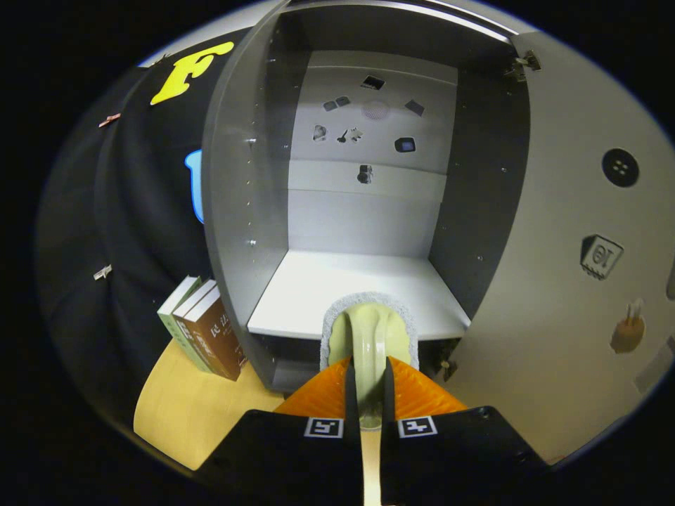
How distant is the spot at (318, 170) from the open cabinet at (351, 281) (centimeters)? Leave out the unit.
27.4

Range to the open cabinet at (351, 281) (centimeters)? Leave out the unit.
42.3

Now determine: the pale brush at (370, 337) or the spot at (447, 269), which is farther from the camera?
spot at (447, 269)

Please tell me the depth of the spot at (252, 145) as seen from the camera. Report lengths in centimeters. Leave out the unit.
25.7

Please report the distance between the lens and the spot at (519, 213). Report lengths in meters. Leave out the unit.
0.205

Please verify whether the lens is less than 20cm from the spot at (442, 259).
nope

